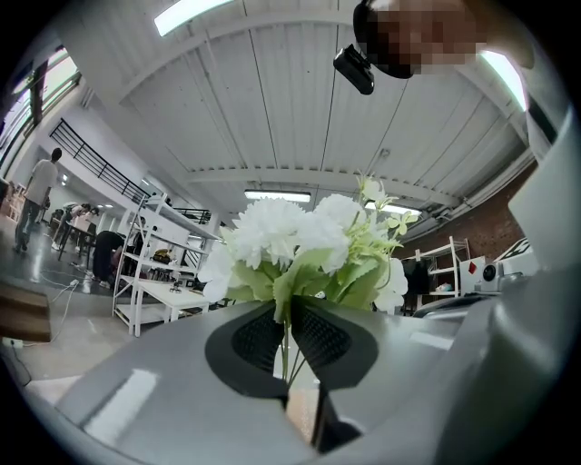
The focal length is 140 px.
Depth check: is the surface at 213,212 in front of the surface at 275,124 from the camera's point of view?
No
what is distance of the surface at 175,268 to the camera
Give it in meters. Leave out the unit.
1.90
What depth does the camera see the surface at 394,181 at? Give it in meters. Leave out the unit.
2.04
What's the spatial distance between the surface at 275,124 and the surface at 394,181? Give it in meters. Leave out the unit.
2.19
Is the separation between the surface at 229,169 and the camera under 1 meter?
No
